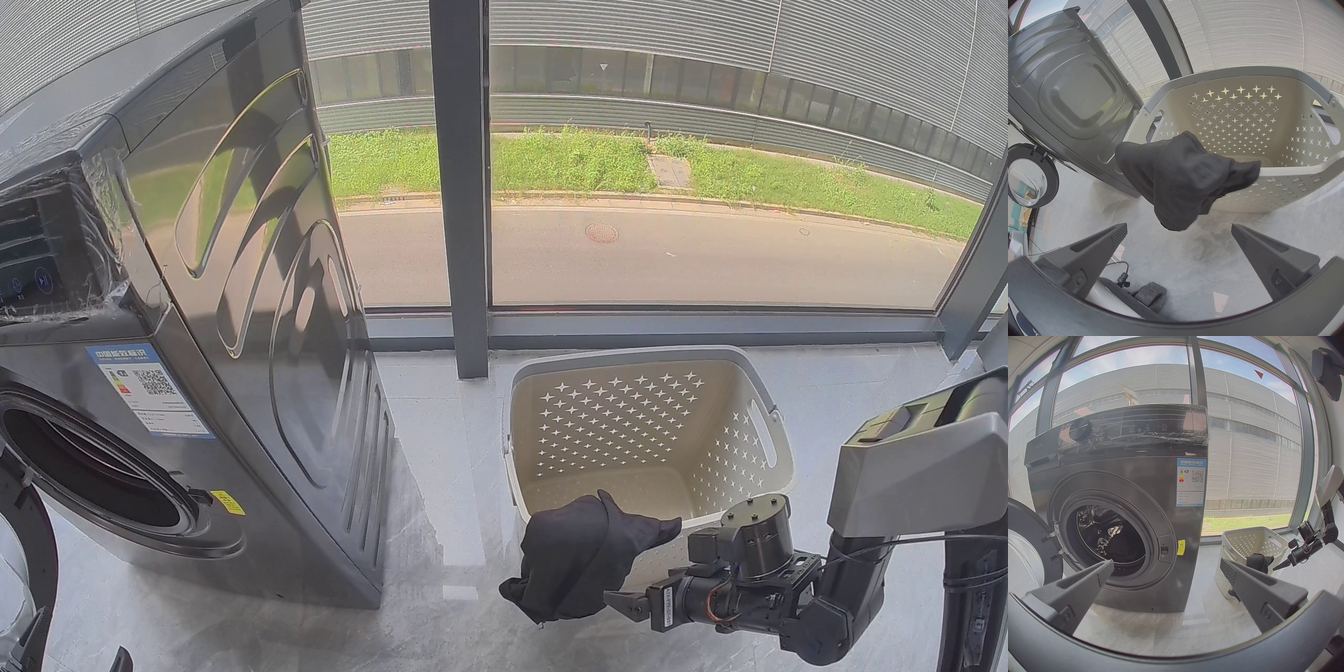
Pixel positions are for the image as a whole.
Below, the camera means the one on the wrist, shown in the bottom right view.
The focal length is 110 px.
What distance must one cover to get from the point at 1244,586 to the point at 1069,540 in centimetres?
47.8

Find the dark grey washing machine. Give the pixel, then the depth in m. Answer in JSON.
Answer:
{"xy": [1130, 480], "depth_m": 0.240}

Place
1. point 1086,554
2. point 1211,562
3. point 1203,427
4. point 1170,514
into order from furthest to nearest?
point 1211,562
point 1086,554
point 1170,514
point 1203,427

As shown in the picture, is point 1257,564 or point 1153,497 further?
point 1257,564

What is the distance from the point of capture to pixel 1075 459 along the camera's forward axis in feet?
0.672

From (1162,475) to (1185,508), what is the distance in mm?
95

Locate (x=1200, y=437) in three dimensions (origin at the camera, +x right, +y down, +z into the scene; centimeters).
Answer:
(5.4, -13.8, 21.6)

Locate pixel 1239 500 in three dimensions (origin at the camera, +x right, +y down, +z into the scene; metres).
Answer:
(0.599, -0.037, 1.000)

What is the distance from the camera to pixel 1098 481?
23.6 cm

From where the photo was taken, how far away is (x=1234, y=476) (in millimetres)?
916

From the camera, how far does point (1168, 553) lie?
31.6 centimetres

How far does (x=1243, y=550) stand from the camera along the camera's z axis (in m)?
0.712

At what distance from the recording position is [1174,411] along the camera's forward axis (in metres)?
0.203

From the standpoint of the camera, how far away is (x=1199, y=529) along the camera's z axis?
0.294 meters

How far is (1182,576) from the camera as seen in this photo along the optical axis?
0.349m

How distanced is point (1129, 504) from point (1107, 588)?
15.87 inches

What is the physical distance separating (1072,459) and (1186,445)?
0.279 m

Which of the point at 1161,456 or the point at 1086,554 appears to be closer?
the point at 1161,456
